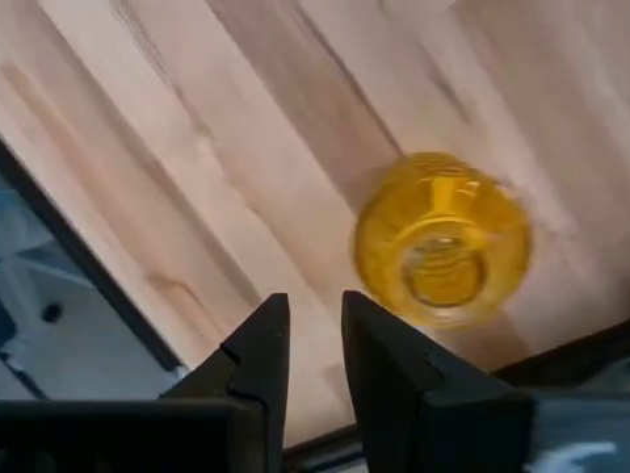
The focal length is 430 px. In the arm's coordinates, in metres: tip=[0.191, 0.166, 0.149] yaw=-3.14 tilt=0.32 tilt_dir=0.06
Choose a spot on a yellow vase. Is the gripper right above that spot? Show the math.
Yellow vase: at (442, 241)
Where the gripper would land: (378, 173)
Error right in the image ≈ 0.033 m
Error up in the image ≈ -0.002 m
Image right, in the arm's axes = (cos(yaw), sin(yaw)) = (cos(-3.14), sin(-3.14)) = (-1.000, -0.002)
Image up, in the arm's axes = (-sin(yaw), cos(yaw)) = (0.002, -1.000)
Move = error right · image right + error up · image up = 0.033 · (-1.000, -0.002) + (-0.002) · (0.002, -1.000) = (-0.033, 0.002) m
Goal = tip + move = (0.191, 0.166) + (-0.033, 0.002) = (0.158, 0.168) m
Distance to move = √((-0.033)² + 0.002²) = 0.033 m
Lined up (within 0.02 m)? 0.033 ≥ 0.02, so no
